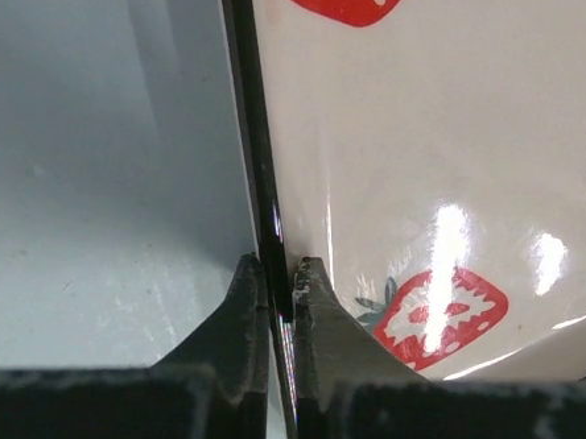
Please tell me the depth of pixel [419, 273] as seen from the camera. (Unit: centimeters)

18.0 cm

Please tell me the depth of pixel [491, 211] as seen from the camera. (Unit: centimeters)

18.0 cm

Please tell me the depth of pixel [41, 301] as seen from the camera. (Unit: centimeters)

13.1 cm

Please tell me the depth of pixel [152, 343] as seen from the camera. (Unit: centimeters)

15.1 cm

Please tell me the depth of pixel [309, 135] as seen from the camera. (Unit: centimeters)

13.6 cm

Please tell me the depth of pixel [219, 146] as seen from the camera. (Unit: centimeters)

12.9 cm

